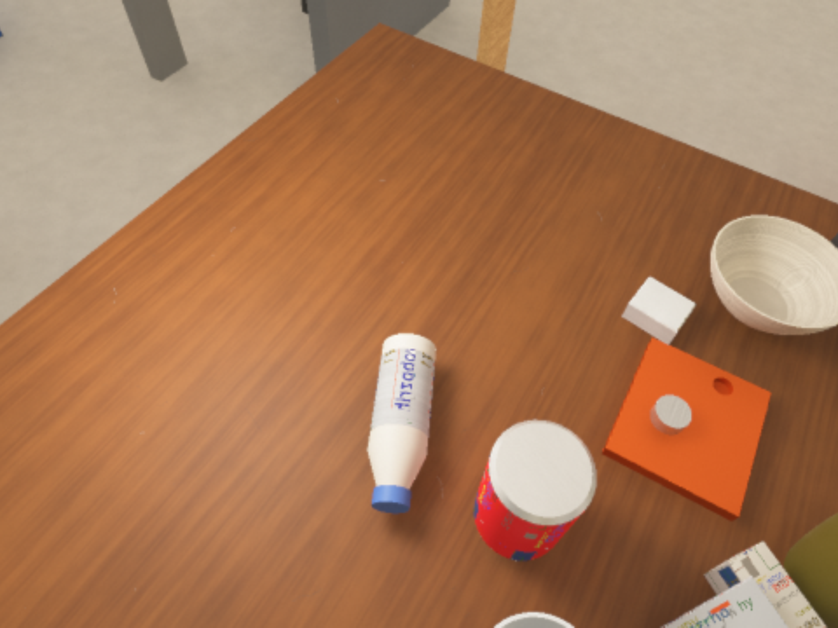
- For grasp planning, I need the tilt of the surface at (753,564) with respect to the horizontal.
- 0°
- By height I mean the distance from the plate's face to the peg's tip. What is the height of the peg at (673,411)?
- 0.6 inches
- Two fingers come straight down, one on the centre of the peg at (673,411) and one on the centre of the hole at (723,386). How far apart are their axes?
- 2.8 inches
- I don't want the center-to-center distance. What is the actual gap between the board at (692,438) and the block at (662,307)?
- 0.3 inches
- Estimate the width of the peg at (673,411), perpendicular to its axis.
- 1.3 inches
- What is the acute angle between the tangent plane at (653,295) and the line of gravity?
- 90°
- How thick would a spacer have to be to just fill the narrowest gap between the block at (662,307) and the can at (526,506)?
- 7.8 inches
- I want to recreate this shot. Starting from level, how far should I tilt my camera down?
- 56°
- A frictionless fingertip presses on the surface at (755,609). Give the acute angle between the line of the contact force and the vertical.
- 30°
